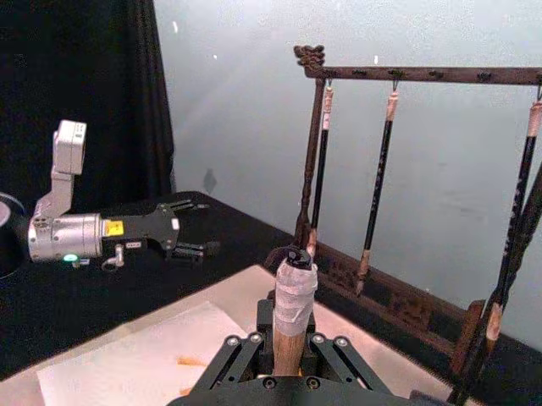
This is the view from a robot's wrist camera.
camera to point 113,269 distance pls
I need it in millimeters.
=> About 429 mm.
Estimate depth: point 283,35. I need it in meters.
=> About 0.638 m.
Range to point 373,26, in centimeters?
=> About 50.9 cm.
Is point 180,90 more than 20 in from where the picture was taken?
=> Yes.
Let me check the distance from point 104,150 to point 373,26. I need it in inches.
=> About 31.3 in.
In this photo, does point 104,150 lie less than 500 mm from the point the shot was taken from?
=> No.
